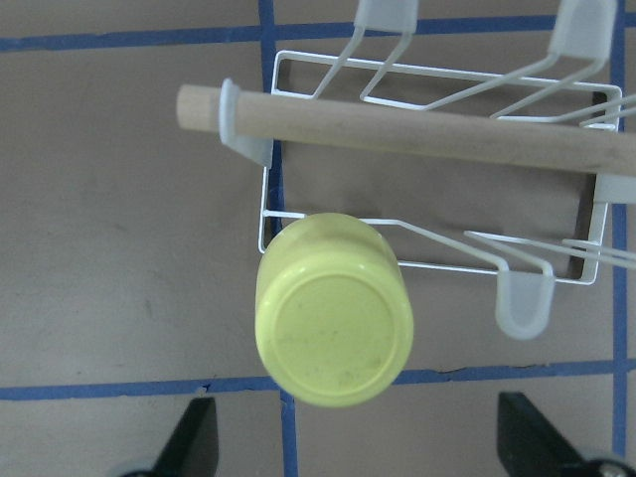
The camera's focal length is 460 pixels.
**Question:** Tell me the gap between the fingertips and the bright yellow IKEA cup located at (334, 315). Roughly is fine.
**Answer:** 3 centimeters.

